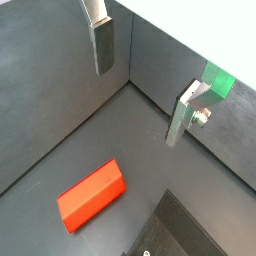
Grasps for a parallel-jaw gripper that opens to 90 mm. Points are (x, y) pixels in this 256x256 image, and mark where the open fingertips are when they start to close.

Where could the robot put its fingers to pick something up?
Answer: [[87, 172], [104, 226]]

